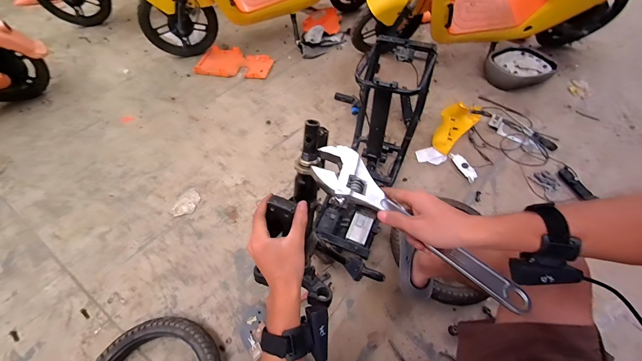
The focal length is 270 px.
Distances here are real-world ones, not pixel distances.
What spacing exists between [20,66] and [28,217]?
2.645 ft

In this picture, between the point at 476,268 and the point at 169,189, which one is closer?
the point at 476,268

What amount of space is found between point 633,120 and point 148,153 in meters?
2.41

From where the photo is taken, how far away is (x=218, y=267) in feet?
3.04

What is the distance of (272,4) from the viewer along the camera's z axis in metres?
1.54

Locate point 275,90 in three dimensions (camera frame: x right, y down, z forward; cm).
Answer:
(-24.2, -47.6, 144.0)

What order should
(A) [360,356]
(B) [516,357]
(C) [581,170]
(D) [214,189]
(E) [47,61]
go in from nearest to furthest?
1. (B) [516,357]
2. (A) [360,356]
3. (D) [214,189]
4. (C) [581,170]
5. (E) [47,61]

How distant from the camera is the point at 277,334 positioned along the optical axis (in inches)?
13.97

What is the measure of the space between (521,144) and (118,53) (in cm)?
224.8

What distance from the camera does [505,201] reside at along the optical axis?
1086 mm

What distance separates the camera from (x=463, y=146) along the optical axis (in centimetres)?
123.7

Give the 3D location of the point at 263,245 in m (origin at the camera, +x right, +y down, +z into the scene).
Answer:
(-0.077, 0.087, 0.365)

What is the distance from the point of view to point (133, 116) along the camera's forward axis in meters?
1.32

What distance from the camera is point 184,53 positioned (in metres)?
1.58

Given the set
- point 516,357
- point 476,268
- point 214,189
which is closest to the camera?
point 476,268

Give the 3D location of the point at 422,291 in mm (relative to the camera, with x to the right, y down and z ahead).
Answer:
(298, 325, 799)

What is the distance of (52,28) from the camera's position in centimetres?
176.5

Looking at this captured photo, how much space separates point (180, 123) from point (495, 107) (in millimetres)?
1562

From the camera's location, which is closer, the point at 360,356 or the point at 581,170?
the point at 360,356

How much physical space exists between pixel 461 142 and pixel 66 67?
215.6cm

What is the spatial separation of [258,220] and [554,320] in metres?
0.50

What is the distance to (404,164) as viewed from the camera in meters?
1.20

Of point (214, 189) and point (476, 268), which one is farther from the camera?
point (214, 189)
